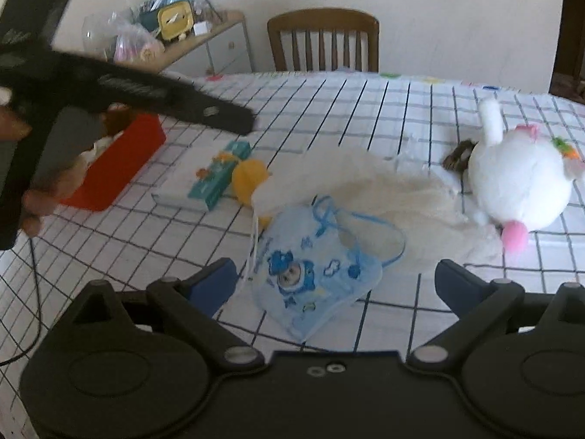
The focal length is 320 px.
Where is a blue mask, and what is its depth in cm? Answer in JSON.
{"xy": [306, 275], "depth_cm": 25.2}
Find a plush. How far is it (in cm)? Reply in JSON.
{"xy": [522, 174], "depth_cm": 24.2}
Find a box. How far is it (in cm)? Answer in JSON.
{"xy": [200, 178], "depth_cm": 34.9}
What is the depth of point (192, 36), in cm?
99.1
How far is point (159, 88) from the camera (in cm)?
12.9
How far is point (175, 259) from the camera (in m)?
0.289
